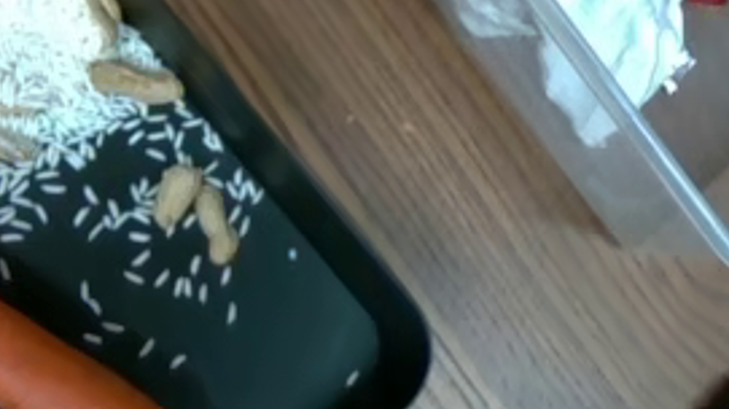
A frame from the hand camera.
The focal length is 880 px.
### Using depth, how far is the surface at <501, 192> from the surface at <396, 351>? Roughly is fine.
A straight line from the surface at <501, 192> to the surface at <396, 351> would be 3 inches long.

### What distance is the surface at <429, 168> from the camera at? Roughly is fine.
Relative to the camera, the surface at <429, 168> sits at a depth of 14 inches.

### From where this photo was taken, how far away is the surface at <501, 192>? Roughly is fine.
The surface at <501, 192> sits 14 inches from the camera.

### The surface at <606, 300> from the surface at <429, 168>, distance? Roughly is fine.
Between the surface at <606, 300> and the surface at <429, 168>, the distance is 4 inches.

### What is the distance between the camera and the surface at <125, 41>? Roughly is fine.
The estimated depth of the surface at <125, 41> from the camera is 13 inches.

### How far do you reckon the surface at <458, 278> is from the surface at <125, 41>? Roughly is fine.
The real-world distance between the surface at <458, 278> and the surface at <125, 41> is approximately 6 inches.

